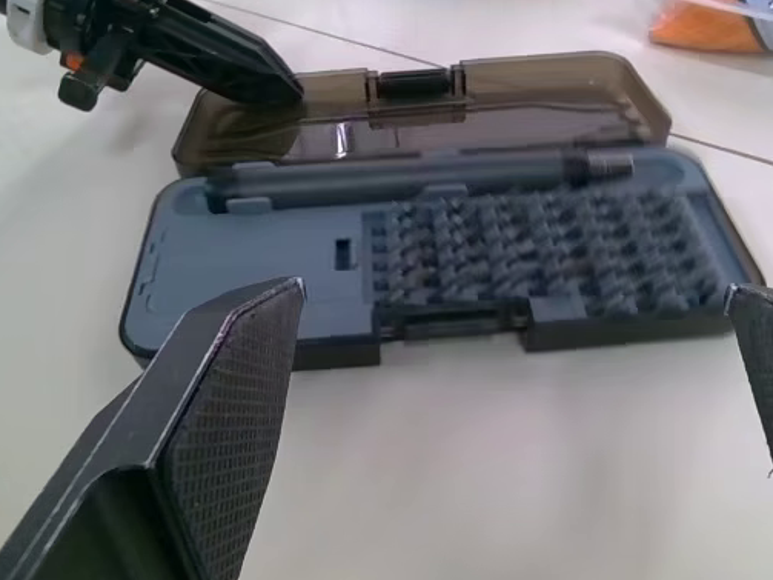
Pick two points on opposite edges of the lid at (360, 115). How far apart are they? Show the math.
Real span ≈ 21.8 cm
Edge pixels: (184, 127), (653, 96)
Apparent span = sqrt((653 - 184)^2 + (127 - 96)^2) = 470 px
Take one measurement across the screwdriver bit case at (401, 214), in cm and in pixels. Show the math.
Real span ≈ 21.2 cm
Edge pixels: (146, 234), (712, 190)
Apparent span = sqrt((712 - 146)^2 + (234 - 190)^2) = 568 px
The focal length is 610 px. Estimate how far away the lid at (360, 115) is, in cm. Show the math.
Distance = focal length * real span / apparent span = 610 * 21.8 / 470 = 28.3 cm
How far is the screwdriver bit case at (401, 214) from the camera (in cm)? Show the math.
Distance = focal length * real span / apparent span = 610 * 21.2 / 568 = 22.8 cm
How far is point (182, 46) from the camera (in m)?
0.26
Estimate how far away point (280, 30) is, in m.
0.37
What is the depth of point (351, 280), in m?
0.20
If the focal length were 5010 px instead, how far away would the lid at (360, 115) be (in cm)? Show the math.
Distance = focal length * real span / apparent span = 5010 * 21.8 / 470 = 232.4 cm
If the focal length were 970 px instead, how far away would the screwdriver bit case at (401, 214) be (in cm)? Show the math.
Distance = focal length * real span / apparent span = 970 * 21.2 / 568 = 36.2 cm
